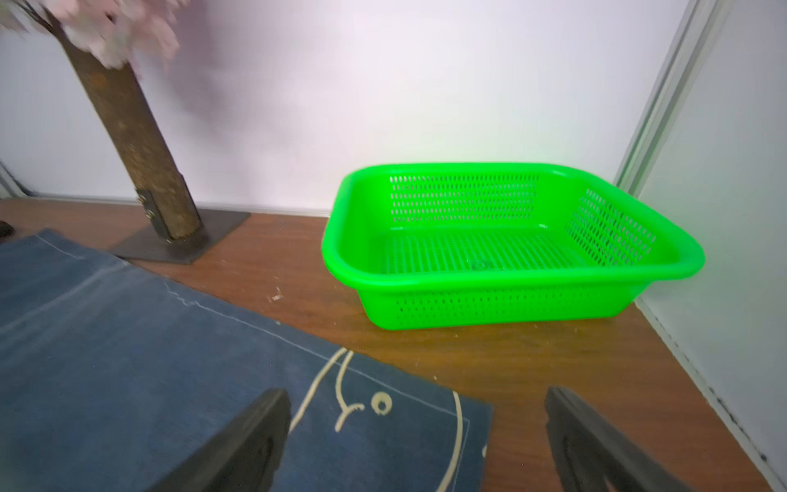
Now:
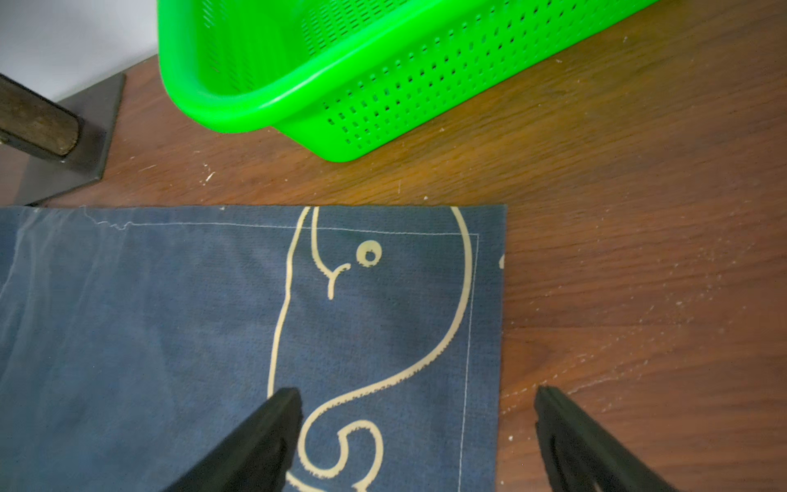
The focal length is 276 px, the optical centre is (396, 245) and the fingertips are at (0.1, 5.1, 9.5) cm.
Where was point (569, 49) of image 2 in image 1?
[543, 322]
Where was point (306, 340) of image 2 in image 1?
[300, 462]
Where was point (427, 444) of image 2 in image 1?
out of view
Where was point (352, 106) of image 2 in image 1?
[414, 300]
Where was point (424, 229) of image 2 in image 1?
[429, 401]
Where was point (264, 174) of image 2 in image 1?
[319, 312]
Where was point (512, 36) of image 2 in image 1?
[515, 303]
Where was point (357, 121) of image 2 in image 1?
[411, 308]
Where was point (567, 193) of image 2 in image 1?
[537, 415]
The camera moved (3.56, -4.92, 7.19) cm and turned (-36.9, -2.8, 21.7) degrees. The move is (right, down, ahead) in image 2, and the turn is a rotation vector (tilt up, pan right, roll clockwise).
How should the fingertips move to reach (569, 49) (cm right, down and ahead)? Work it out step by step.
Match in image 1: (543, 322)
Lens distortion: small, but non-square pixels can throw off triangulation
Depth: about 20.0 cm
Right of the camera: about 12.6 cm
Down from the camera: about -13.3 cm
Offset = (right, down, depth) - fingertips = (12.6, -13.3, 20.0) - (0.1, 5.1, 9.5) = (12.5, -18.4, 10.5) cm
Between the fingers? no
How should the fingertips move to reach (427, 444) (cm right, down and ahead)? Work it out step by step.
Match in image 1: out of view, so can't triangulate
Depth: about 15.2 cm
Right of the camera: about 1.7 cm
Down from the camera: about 10.2 cm
Offset = (right, down, depth) - fingertips = (1.7, 10.2, 15.2) - (0.1, 5.1, 9.5) = (1.6, 5.1, 5.7) cm
Between the fingers? no
